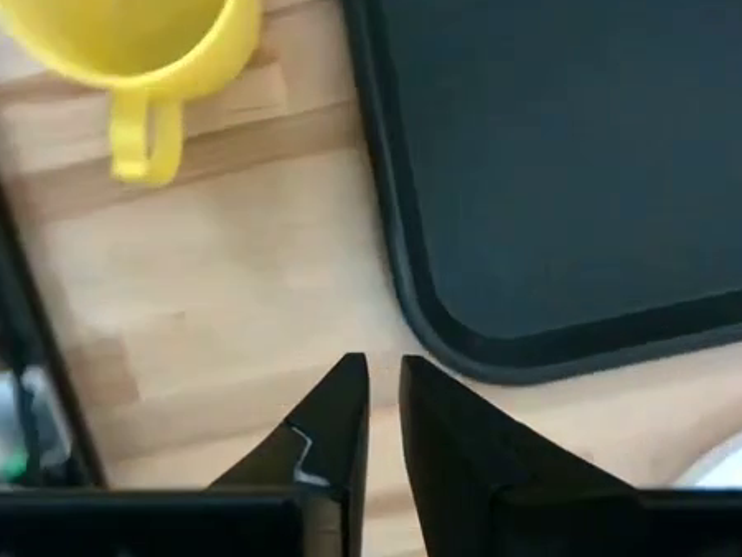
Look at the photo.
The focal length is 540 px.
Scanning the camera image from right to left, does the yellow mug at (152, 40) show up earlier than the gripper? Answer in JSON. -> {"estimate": "no"}
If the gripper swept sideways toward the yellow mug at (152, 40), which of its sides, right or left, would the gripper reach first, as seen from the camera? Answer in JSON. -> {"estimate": "right"}
